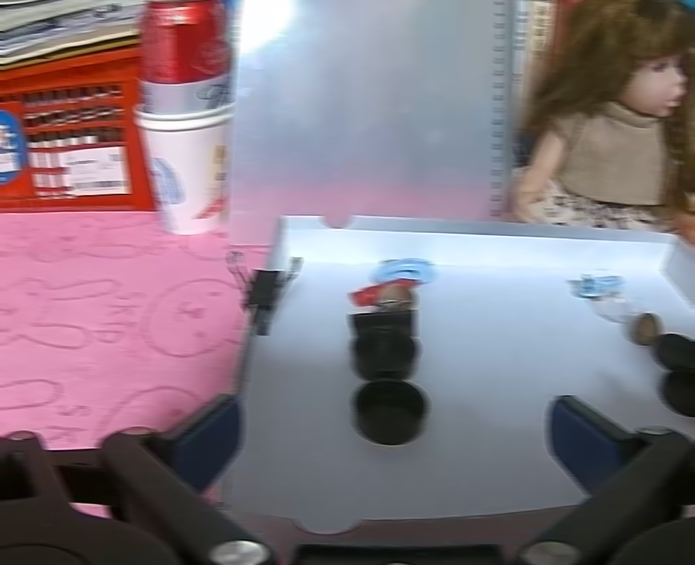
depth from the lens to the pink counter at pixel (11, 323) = 295 mm.
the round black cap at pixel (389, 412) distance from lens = 235 mm.
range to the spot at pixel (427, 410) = 236 mm.
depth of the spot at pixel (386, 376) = 257 mm.
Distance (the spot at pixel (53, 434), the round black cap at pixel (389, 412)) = 164 mm.
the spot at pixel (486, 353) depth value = 284 mm.
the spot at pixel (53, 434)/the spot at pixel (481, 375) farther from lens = The spot at pixel (481, 375).
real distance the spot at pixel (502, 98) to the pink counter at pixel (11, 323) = 395 mm.
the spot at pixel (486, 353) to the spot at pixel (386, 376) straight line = 64 mm.
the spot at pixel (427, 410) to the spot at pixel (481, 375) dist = 48 mm.
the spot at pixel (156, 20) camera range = 309 mm.
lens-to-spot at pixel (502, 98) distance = 394 mm.
